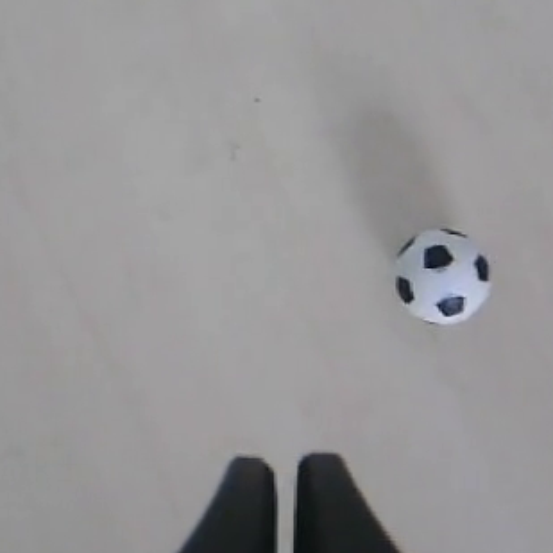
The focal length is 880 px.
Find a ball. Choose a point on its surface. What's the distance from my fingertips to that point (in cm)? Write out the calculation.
Where the fingertips would meet: at (286, 516), depth: about 12.0 cm
Ball: at (442, 267), depth: about 30.8 cm
Forward = object depth - fingertip depth = 30.8 - 12.0 = 18.8 cm
Right of the fingertips: about 5.4 cm
Down from the fingertips: about -3.7 cm
Total distance = sqrt(forward^2 + right^2 + down^2) = sqrt(18.8^2 + 5.4^2 + (-3.7)^2) = 19.9 cm
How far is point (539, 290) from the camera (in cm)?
34.0
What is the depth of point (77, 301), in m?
0.364
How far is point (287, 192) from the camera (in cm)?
36.3
